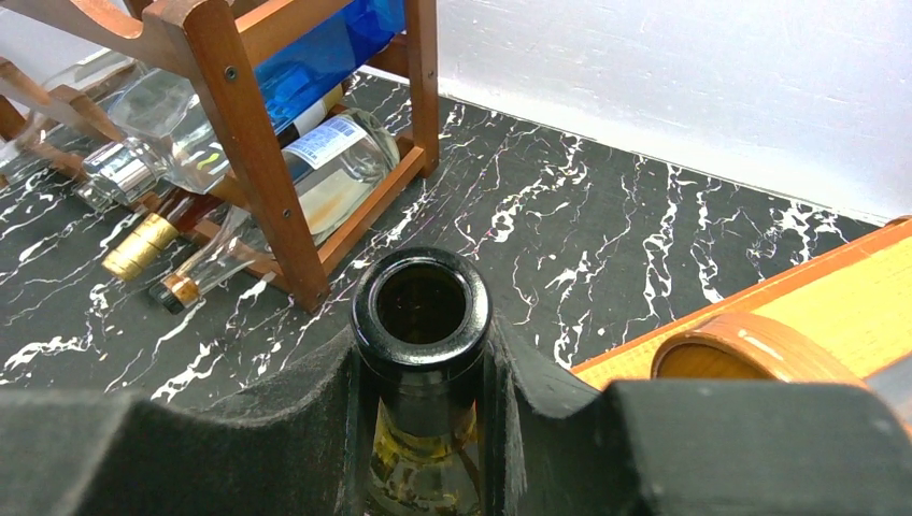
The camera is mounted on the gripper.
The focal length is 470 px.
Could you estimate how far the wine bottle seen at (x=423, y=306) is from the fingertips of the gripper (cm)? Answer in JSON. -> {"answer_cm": 4.3}
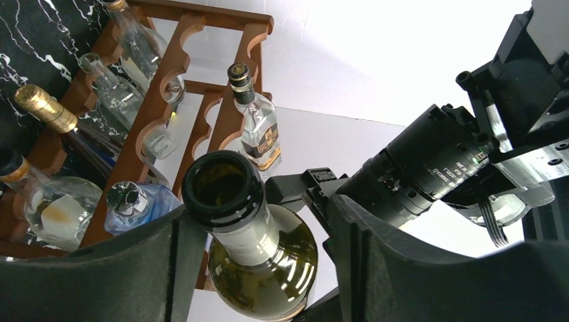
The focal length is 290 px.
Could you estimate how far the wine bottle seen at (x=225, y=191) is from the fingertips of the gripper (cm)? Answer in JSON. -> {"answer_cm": 3.3}
